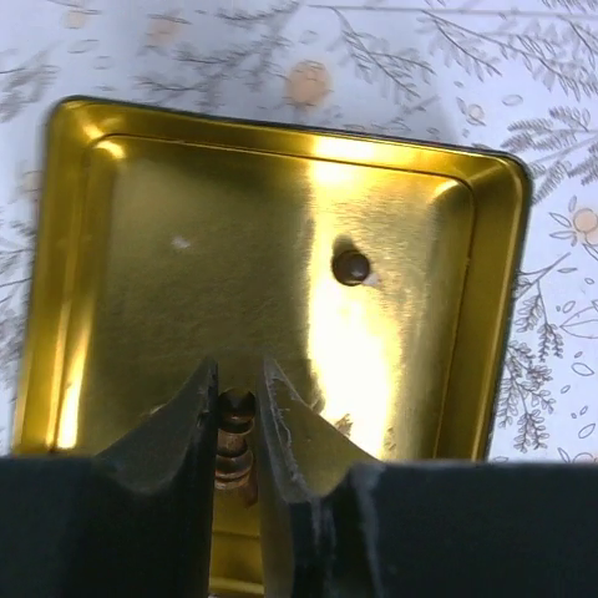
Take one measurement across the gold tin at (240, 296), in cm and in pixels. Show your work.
Physical span ≈ 16.7 cm
Endpoints: (34, 273), (506, 326)
Apparent span = √((506 − 34)² + (326 − 273)²) = 475 px
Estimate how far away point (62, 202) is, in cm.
20.2
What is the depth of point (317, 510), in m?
0.045
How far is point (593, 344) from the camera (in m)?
0.235
